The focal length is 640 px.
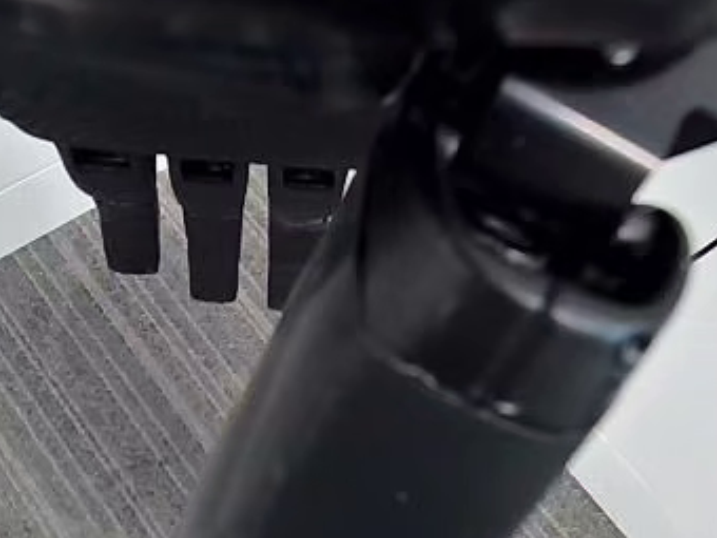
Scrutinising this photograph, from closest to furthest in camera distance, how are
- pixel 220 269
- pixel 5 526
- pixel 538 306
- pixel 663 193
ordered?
pixel 538 306 < pixel 220 269 < pixel 663 193 < pixel 5 526

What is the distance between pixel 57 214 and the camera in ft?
2.242

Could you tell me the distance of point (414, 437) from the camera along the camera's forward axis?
5.6 cm

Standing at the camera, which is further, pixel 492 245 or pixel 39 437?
pixel 39 437

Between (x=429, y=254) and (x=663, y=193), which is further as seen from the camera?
(x=663, y=193)

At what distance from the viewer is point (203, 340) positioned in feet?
2.208

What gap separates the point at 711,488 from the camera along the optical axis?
1.647 feet

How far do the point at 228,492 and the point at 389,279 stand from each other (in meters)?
0.029

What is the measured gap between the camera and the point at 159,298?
685 millimetres

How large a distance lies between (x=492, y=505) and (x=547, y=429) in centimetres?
1.0

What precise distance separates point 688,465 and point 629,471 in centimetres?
8.2

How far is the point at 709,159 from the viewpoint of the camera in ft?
1.145

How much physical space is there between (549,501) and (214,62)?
65.5cm

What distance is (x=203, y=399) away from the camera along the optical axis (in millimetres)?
647

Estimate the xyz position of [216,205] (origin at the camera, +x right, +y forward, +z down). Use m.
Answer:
(-0.026, 0.115, -0.011)

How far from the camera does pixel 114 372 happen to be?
64.5cm

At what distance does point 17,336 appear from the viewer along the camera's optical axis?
64.4 centimetres

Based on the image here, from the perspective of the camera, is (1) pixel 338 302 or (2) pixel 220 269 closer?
(1) pixel 338 302

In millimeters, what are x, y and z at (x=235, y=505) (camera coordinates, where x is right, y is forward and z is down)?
(-13, 62, 24)

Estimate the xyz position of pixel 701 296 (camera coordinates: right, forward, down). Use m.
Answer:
(0.208, 0.405, 0.018)

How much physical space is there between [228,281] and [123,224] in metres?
0.038

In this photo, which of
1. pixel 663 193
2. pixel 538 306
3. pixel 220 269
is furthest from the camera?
pixel 663 193

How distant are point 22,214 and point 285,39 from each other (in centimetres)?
68.1
